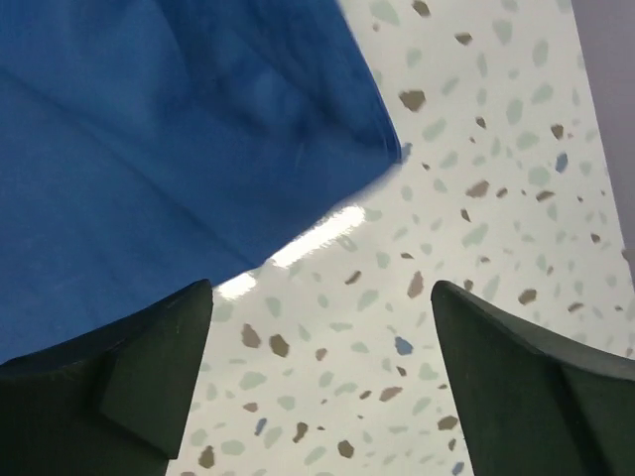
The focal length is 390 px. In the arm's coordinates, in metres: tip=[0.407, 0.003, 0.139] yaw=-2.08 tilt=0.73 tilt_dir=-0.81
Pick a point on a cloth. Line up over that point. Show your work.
Cloth: at (180, 134)
Going straight down, the gripper lands at: (277, 237)
Error right in the picture ~ -0.058 m
Error up in the picture ~ 0.067 m
Picture right, in the arm's axes = (cos(yaw), sin(yaw)) = (cos(-2.08), sin(-2.08)) = (-0.487, -0.873)
Picture up, in the arm's axes = (-sin(yaw), cos(yaw)) = (0.873, -0.487)
Move = error right * picture right + error up * picture up = -0.058 * (-0.487, -0.873) + 0.067 * (0.873, -0.487) = (0.087, 0.018) m
New position = tip + move = (0.407, 0.003) + (0.087, 0.018) = (0.494, 0.021) m
Distance to move = sqrt(0.087**2 + 0.018**2) = 0.089 m
Lined up before the move (within 0.02 m)? 0.089 >= 0.02, so no
